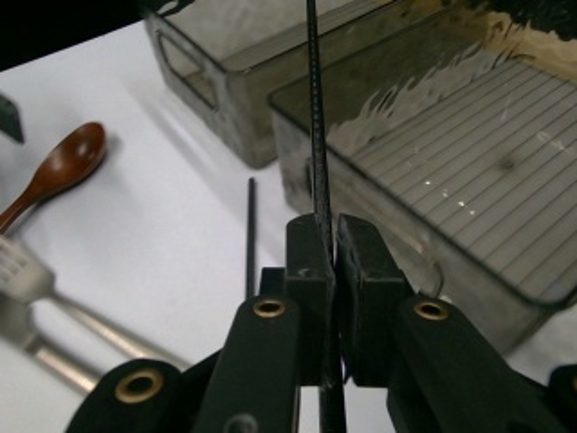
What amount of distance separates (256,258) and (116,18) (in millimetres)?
410

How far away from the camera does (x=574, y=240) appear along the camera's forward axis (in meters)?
0.212

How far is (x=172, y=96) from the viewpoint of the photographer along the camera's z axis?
0.341 meters

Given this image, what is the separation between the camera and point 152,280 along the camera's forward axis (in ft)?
0.741

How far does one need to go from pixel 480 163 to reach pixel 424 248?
13.9cm

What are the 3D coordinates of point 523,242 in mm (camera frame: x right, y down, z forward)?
(130, 14, 215)

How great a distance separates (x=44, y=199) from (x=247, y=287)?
0.173 meters

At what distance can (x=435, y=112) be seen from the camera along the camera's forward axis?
293mm

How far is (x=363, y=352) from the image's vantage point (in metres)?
0.075

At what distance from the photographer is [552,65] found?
0.309 m

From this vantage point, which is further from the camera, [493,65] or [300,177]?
[493,65]

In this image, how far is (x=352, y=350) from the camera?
0.076m

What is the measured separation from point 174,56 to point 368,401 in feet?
0.855

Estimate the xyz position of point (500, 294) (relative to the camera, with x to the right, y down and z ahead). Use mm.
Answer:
(69, 25, 126)

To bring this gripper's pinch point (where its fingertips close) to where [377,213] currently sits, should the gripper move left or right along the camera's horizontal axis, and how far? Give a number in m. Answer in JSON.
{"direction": "right", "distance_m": 0.028}

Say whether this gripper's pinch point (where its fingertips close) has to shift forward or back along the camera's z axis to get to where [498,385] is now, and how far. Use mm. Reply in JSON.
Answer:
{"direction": "back", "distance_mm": 61}

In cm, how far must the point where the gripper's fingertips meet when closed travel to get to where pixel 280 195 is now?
14.4

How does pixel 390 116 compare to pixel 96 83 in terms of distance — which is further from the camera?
pixel 96 83

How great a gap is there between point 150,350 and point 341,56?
8.01 inches

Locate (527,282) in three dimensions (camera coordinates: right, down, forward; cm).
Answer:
(12.1, 3.3, 19.8)

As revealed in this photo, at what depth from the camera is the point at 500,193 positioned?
0.782 feet

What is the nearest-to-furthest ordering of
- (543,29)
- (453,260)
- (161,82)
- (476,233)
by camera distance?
(453,260), (476,233), (543,29), (161,82)

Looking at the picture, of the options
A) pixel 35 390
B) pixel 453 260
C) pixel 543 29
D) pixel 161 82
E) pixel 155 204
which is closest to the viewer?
pixel 453 260

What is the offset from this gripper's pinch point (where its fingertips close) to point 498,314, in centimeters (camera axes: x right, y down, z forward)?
(6.3, 2.7, 2.1)

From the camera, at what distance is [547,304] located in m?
0.116

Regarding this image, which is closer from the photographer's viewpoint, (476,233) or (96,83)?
(476,233)

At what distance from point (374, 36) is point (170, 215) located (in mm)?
176
